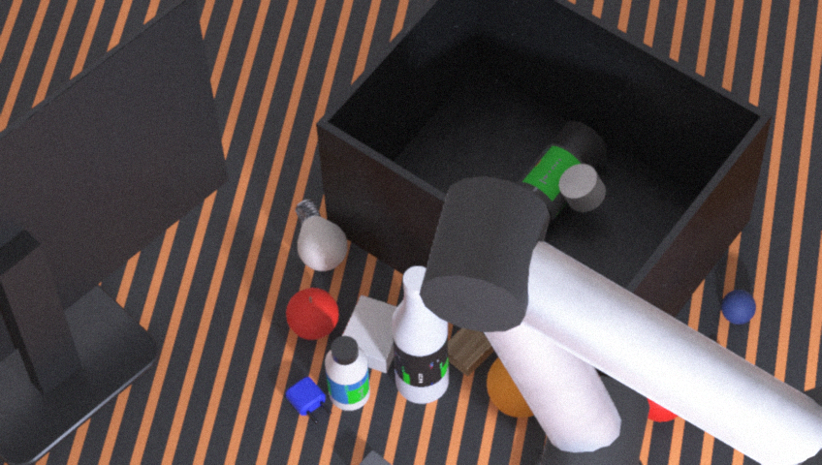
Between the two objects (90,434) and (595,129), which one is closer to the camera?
(90,434)

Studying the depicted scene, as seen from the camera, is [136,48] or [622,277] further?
[622,277]

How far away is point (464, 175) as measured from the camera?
257.1 cm

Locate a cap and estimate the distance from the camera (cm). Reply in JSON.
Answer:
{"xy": [582, 188], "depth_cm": 246.4}

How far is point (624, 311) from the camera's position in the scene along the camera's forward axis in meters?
1.942

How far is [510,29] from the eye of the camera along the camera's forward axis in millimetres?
2539

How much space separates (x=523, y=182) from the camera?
2498mm

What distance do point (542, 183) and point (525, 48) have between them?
0.566 ft

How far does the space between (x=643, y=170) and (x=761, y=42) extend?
0.810 ft

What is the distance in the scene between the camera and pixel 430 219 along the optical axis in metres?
2.349

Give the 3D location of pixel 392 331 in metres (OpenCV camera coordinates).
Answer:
(-0.021, 0.113, 2.432)

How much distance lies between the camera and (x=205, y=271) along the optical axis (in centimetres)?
251.4

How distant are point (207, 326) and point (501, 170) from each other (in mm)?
402

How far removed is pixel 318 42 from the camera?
8.801 feet

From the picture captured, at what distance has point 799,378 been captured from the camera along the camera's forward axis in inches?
95.37

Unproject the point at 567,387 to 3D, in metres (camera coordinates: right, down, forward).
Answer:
(0.152, 0.150, 2.084)

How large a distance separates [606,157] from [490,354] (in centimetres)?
30.3

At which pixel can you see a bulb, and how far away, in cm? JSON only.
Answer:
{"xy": [319, 238], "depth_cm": 246.7}

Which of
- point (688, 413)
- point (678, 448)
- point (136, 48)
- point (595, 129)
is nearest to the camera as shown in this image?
point (688, 413)
